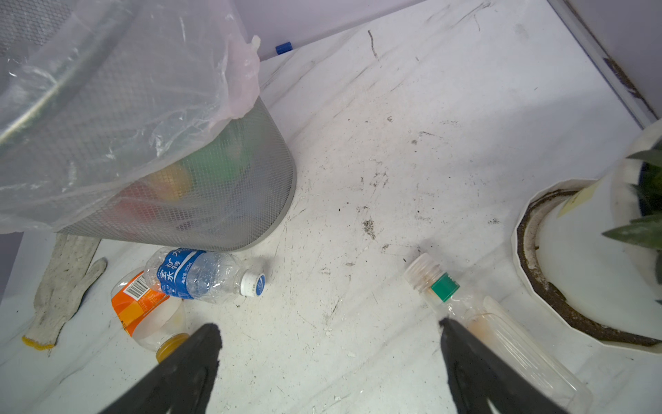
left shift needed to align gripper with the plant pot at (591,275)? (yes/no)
no
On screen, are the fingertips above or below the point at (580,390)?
above
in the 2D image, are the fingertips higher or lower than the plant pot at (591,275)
lower
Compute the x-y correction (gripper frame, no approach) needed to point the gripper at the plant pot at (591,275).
22.1 cm right, then 5.1 cm down
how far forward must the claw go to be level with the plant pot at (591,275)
8.1 cm
